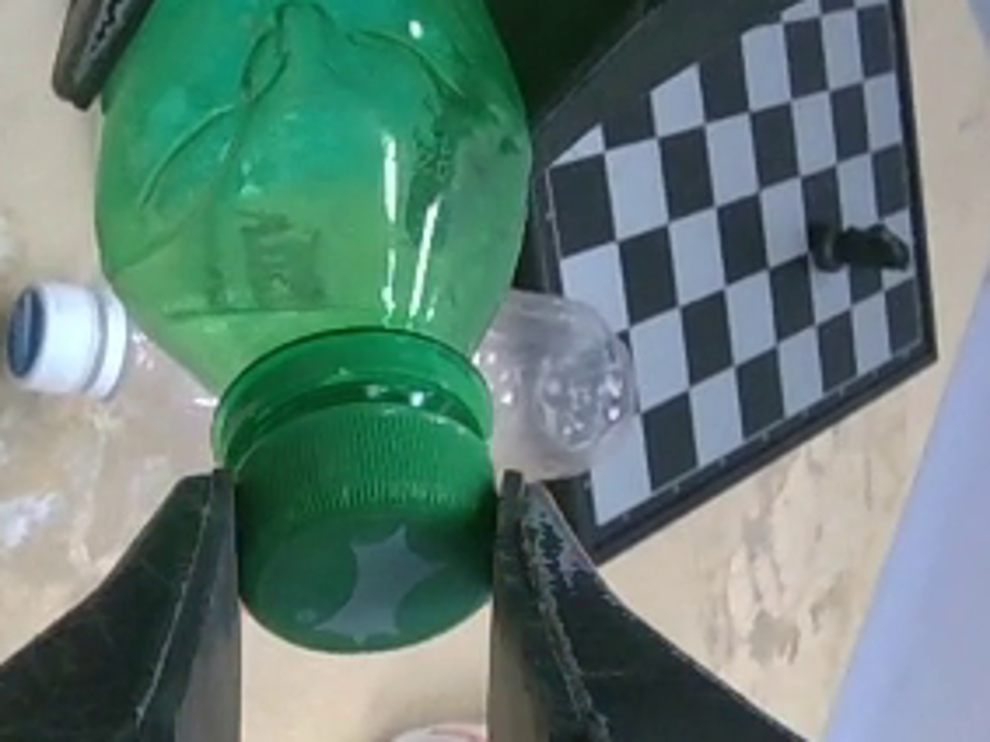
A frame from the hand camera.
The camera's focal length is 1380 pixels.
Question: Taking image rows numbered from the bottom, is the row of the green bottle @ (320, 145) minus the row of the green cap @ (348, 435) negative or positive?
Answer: positive

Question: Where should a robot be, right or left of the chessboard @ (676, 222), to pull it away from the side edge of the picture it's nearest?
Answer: left

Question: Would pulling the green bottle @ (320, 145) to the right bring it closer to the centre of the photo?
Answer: yes

